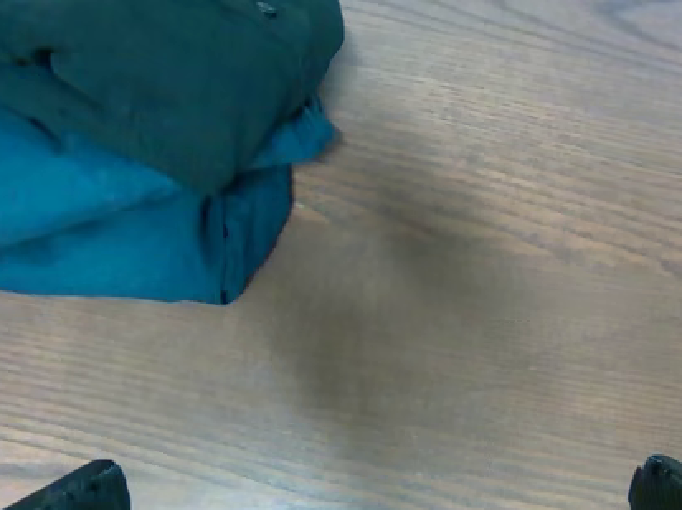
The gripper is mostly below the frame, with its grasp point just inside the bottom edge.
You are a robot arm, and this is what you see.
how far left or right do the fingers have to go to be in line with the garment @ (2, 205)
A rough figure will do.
20 cm to the left.

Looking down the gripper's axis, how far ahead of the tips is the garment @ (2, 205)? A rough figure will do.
20 cm.

